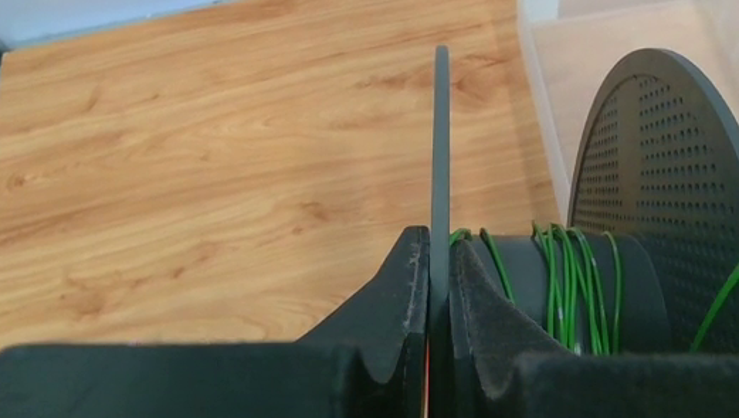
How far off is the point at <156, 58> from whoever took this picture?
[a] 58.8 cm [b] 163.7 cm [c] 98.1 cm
a
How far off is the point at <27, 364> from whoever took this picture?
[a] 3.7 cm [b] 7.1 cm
a
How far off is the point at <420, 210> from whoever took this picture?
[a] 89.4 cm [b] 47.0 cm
b
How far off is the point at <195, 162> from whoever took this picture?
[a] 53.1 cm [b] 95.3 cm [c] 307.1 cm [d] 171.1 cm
a
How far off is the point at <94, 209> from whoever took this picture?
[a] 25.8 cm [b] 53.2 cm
b
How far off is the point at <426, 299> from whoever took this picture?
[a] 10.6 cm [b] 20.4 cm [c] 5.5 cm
a
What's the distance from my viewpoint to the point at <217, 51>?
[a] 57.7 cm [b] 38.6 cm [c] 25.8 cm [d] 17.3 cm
a
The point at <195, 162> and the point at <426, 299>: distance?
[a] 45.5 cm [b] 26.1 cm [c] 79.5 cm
a
